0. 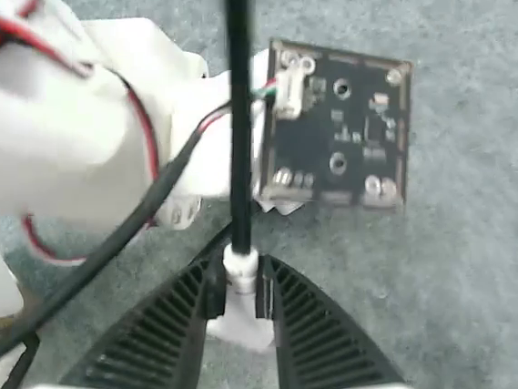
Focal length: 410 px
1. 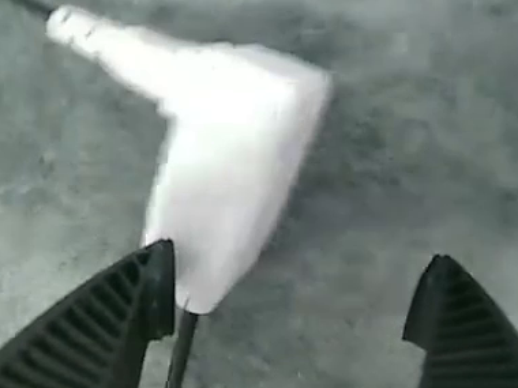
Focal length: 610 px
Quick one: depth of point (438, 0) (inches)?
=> 4.9
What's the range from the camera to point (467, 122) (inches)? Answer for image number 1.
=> 5.1
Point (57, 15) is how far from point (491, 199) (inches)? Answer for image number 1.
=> 4.2
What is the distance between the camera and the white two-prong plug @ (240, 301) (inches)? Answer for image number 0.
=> 5.1
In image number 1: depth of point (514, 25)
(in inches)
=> 4.8
